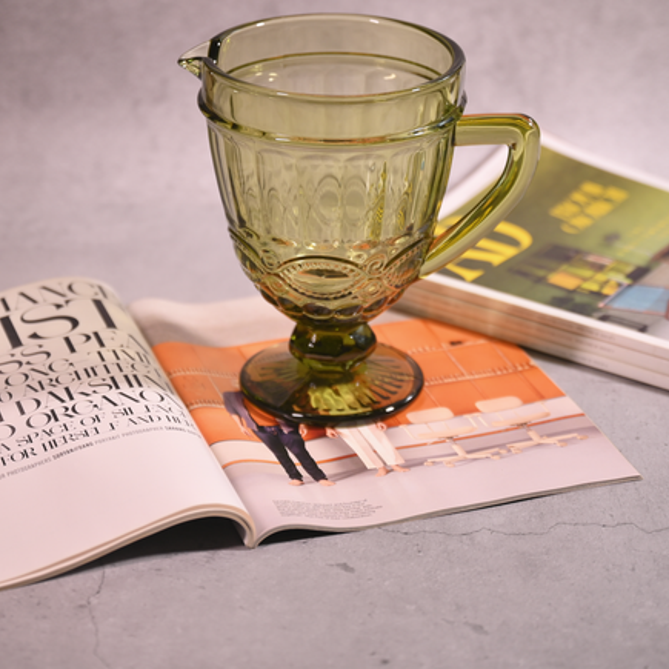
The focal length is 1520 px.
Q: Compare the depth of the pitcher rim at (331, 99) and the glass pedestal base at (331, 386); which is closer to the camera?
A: pitcher rim
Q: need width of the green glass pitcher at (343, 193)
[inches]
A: 7.4
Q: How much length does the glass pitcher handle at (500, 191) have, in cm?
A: 8.9
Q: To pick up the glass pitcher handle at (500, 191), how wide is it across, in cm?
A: 4.0
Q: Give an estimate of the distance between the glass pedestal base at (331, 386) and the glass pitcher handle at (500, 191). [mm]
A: 128
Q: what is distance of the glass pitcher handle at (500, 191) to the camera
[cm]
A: 71.9
